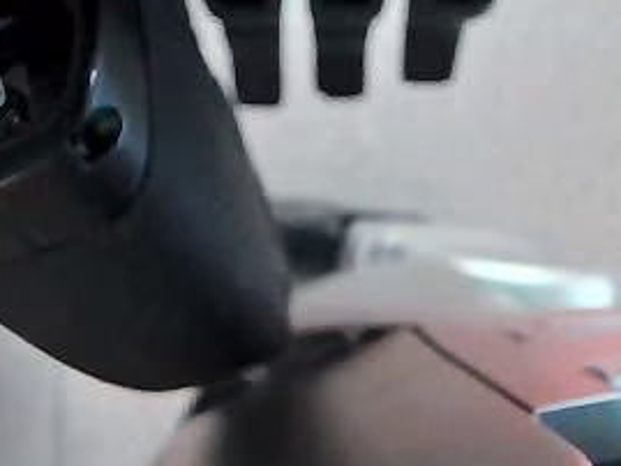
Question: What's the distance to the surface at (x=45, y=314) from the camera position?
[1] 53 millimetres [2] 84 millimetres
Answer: 2

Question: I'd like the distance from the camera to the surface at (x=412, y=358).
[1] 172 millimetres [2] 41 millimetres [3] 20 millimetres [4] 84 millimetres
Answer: 1

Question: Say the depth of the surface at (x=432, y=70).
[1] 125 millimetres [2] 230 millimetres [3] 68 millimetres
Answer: 1

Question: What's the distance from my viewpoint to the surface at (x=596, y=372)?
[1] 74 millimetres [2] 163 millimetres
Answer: 2

